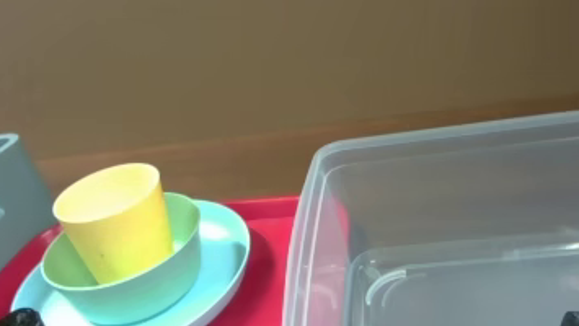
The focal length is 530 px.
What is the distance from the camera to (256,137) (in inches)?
25.14

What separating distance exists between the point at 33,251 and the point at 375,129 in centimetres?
36.8

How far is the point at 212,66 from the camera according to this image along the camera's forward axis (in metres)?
0.621

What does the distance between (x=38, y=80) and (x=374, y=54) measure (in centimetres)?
41.8

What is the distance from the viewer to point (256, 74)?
0.617 m

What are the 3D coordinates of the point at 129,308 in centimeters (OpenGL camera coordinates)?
(-10.7, -9.8, -36.2)

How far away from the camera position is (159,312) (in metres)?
0.376

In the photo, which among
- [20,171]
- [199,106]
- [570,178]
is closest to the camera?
[570,178]

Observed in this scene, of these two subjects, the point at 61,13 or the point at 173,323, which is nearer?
the point at 173,323

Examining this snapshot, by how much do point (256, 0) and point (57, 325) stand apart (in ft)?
1.223

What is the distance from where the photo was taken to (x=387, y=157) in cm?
34.0

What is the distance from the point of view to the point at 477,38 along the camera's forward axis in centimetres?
56.0

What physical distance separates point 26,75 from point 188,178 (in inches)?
10.56

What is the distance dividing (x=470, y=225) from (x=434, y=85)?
268 millimetres

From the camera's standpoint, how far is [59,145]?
0.710 m

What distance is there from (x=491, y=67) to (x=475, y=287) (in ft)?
1.020

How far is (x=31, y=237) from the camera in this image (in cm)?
49.8

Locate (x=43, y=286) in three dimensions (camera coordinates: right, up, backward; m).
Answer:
(-0.193, -0.096, -0.422)

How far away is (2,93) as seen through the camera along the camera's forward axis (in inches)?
26.86

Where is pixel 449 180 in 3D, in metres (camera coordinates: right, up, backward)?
(0.105, -0.011, -0.345)

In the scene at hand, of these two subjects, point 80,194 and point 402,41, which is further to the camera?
point 402,41

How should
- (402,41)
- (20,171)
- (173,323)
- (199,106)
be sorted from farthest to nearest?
(199,106), (402,41), (20,171), (173,323)

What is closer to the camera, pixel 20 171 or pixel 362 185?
pixel 362 185
